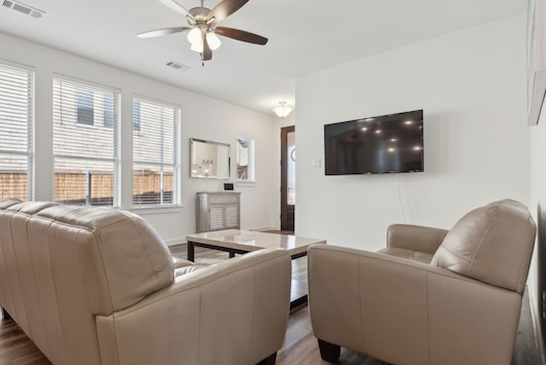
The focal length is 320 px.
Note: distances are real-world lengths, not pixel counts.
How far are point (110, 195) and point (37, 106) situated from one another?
1444 millimetres

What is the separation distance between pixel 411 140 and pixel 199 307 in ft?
11.0

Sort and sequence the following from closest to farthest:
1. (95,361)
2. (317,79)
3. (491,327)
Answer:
(95,361) < (491,327) < (317,79)

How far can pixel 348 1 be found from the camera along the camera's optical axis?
9.85 ft

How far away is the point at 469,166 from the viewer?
355 centimetres

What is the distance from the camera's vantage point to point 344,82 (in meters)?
4.46

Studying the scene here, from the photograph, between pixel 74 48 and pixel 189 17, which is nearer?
pixel 189 17

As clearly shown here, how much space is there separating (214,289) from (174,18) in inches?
119

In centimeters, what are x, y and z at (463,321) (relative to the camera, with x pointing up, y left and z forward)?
(-54, -74, 128)

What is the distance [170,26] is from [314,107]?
2.26 m

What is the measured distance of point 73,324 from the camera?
3.56 ft

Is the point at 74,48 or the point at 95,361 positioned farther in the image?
the point at 74,48

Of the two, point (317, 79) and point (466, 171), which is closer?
point (466, 171)

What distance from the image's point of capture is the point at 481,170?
3486 millimetres

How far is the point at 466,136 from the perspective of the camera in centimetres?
358

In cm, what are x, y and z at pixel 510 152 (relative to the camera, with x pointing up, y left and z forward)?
(29, -237, 334)

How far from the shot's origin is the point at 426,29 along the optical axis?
359 centimetres

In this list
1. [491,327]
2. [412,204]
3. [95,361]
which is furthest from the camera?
[412,204]

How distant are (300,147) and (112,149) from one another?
2.79 m

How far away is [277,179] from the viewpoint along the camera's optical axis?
7386 millimetres

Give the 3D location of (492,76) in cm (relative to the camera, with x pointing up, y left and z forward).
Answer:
(109, -225, 343)

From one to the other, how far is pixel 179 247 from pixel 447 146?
3.94 meters

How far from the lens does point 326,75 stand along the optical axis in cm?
464
